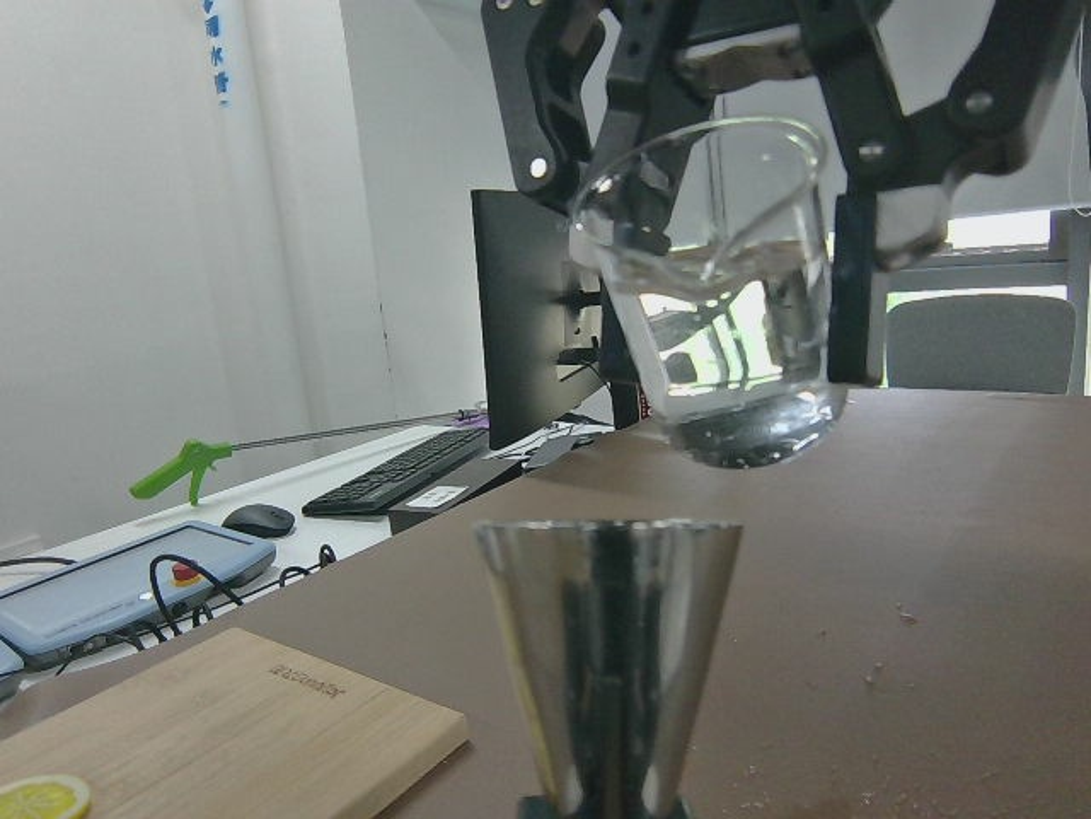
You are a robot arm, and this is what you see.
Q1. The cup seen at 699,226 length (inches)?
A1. My estimate is 2.9 in.

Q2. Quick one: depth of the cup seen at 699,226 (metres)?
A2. Looks like 0.165 m.

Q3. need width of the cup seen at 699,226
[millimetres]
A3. 46 mm wide.

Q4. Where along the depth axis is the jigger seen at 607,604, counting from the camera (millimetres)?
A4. Somewhere near 125 mm.

